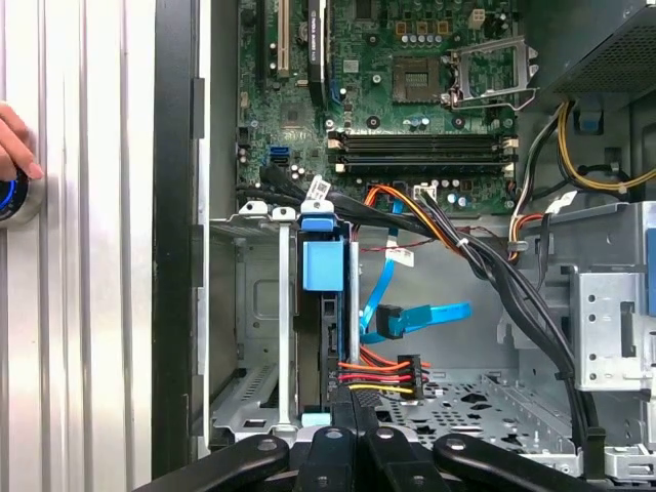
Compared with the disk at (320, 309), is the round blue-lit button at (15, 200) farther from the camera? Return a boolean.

True

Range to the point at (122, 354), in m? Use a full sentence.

Relative to the camera, the point at (122, 354) sits at a depth of 0.378 m.

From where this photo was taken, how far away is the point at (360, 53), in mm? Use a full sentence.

The point at (360, 53) has a depth from the camera of 360 mm.

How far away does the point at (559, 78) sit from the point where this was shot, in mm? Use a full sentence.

From where the picture was taken, the point at (559, 78) is about 300 mm away.

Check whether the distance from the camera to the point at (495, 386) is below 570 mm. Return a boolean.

True

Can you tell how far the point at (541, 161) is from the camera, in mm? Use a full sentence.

The camera is separated from the point at (541, 161) by 362 mm.

